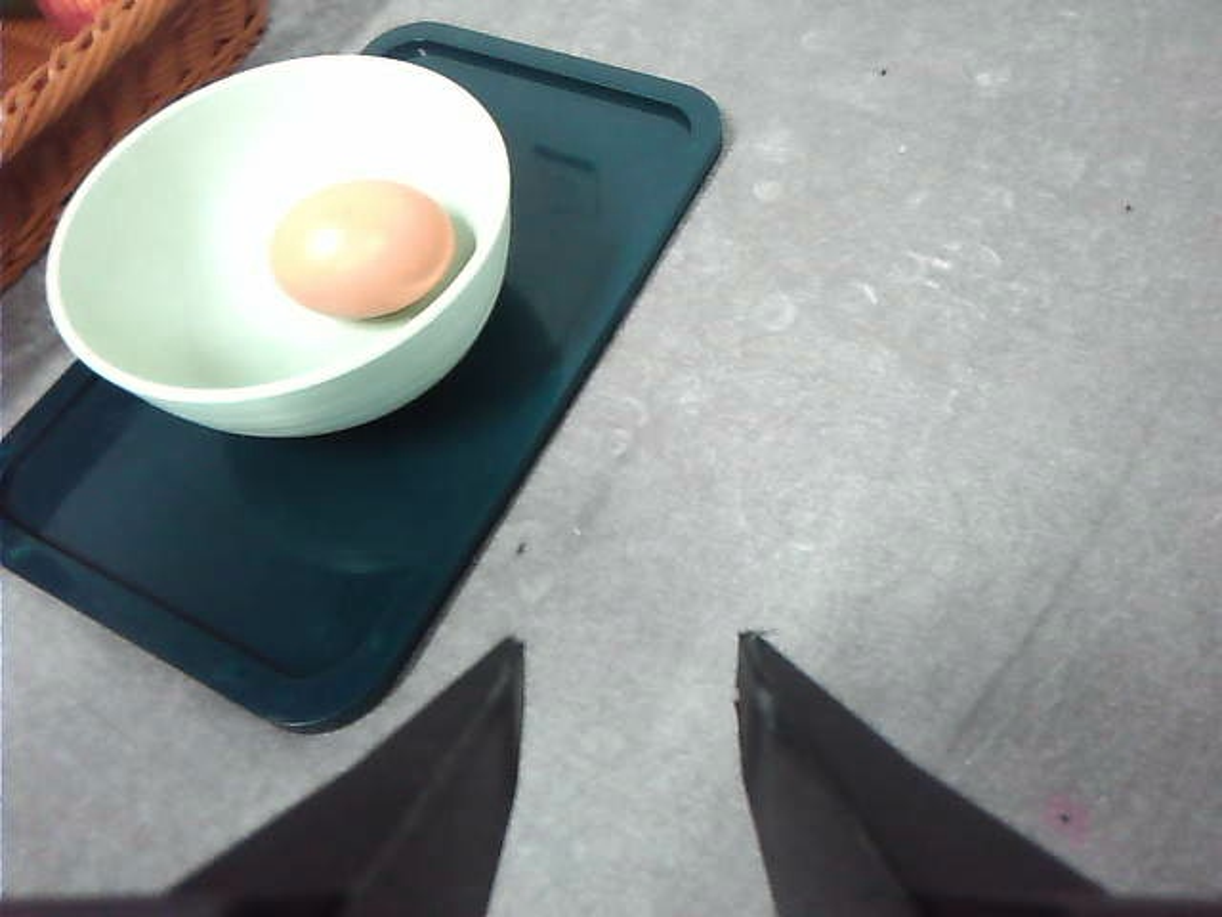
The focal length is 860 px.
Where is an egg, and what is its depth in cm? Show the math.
Position in the image: (363, 249)
Opposite edges: (272, 249), (453, 249)
Size in pixels = 453 - 272 = 181 px
Physical size ≈ 5.5 cm
Distance = focal length × physical size / size in pixels = 860 × 5.5 / 181 = 26.1 cm
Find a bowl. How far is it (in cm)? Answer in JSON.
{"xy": [167, 300], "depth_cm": 26.7}
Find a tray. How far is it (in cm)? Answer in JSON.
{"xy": [281, 568], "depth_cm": 25.6}
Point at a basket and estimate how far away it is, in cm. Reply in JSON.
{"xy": [83, 90], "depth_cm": 29.8}
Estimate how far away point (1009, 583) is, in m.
0.239
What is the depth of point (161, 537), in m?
0.264
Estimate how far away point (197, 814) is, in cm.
22.8
